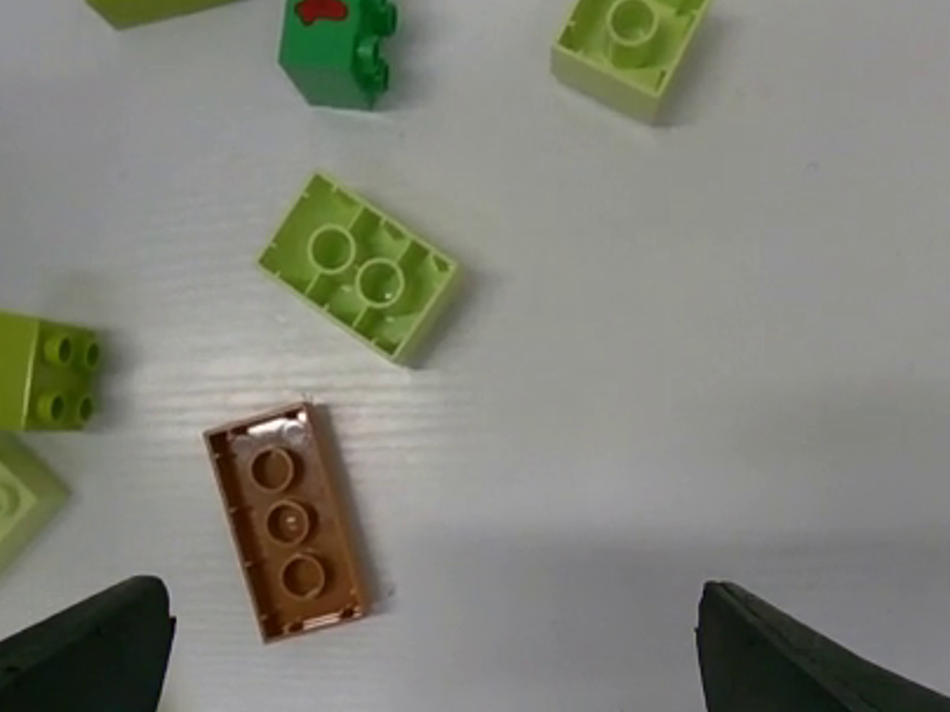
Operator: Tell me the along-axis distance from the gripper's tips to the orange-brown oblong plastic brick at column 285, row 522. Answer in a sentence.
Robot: Depth-wise, along the approach, the orange-brown oblong plastic brick at column 285, row 522 lies in front of the fingers by 0.082m.
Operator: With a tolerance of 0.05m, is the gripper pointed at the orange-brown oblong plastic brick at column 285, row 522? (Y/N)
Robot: N
